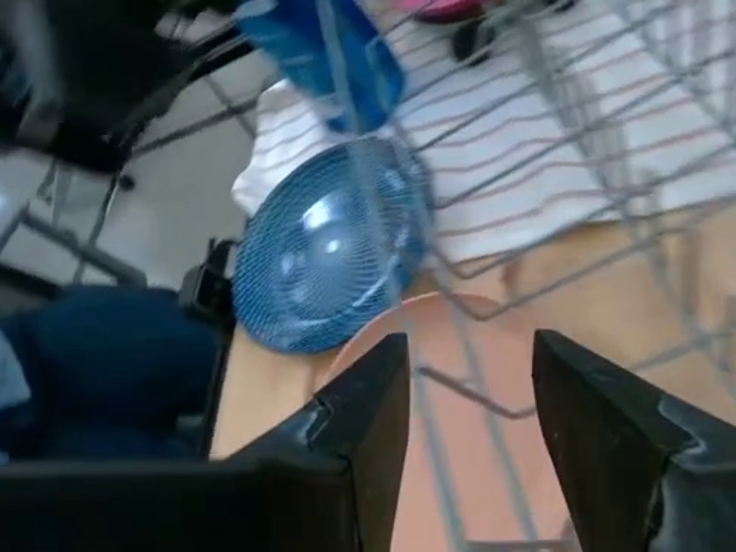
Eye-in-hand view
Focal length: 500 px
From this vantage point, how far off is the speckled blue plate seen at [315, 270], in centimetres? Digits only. 46.7
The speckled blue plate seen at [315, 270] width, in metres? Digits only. 0.216
